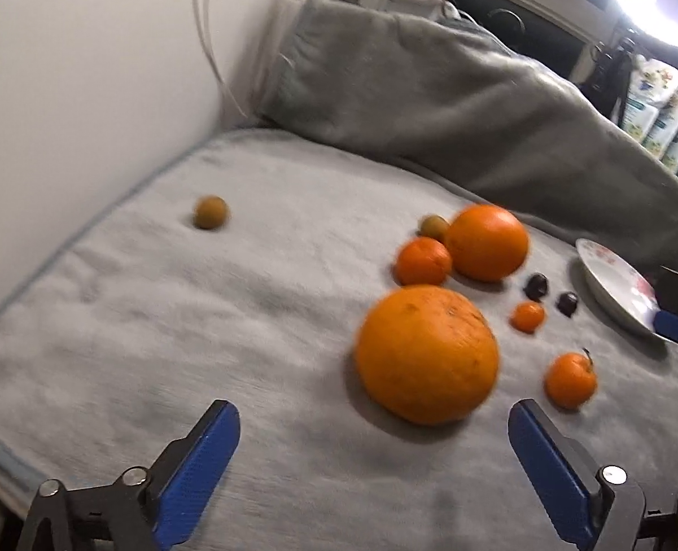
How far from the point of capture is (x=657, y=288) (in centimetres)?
10.5

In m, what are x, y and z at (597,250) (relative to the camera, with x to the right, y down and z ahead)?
(0.346, -0.041, 0.374)

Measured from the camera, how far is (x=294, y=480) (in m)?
0.121

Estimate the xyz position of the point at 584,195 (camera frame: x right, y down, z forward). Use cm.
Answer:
(33.7, -12.1, 38.7)

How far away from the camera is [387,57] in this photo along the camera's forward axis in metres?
0.361

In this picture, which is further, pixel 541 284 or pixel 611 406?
pixel 541 284

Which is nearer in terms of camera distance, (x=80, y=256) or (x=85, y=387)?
(x=85, y=387)

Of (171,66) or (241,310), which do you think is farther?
(171,66)

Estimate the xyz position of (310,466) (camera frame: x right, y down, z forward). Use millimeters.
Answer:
(-13, 78, 128)

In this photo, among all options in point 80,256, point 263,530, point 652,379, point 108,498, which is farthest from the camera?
point 652,379

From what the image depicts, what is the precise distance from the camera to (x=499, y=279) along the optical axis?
288mm

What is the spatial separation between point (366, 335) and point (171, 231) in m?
0.160

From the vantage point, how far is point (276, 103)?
0.377m

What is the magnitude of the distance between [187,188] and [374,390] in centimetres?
23.5

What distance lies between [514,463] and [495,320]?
0.392 feet

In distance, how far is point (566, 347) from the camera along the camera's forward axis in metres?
0.235

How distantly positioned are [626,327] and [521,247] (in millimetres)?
180

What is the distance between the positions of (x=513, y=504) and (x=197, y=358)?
6.70 inches

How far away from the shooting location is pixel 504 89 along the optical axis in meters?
0.341

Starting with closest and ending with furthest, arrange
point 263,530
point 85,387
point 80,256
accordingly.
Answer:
point 263,530 → point 85,387 → point 80,256

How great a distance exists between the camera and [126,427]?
0.388ft

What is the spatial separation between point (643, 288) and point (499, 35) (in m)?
1.652

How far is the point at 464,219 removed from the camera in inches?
10.24
